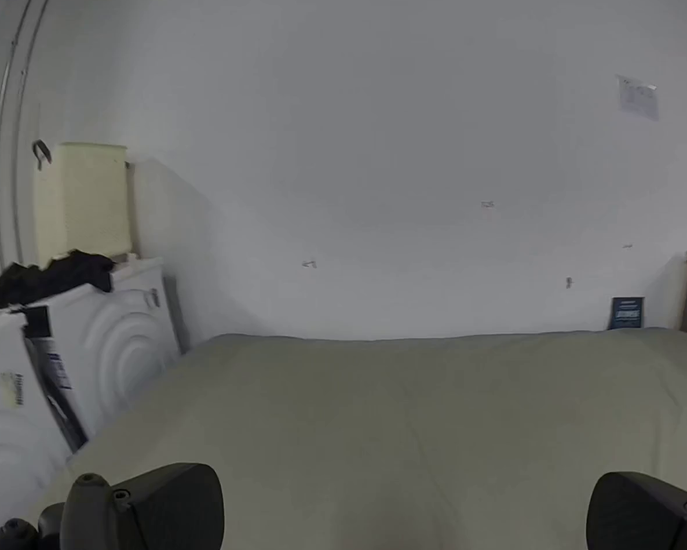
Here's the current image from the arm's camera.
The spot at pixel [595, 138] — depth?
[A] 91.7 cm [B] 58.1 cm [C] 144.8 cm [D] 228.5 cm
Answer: A
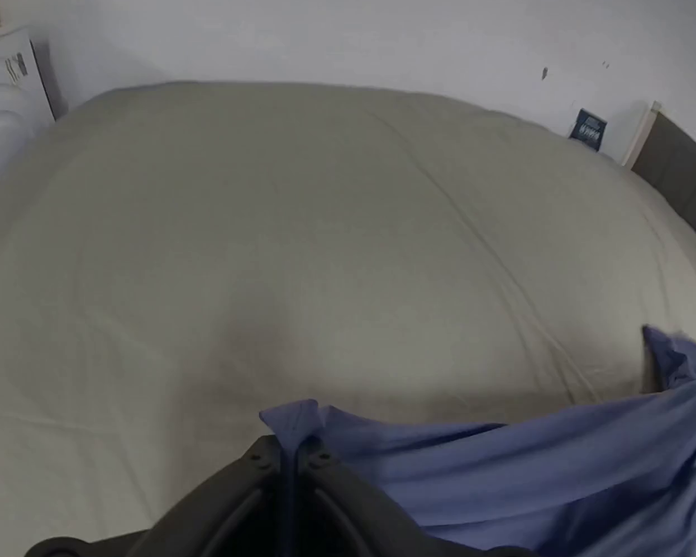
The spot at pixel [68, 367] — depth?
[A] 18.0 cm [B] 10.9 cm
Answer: A
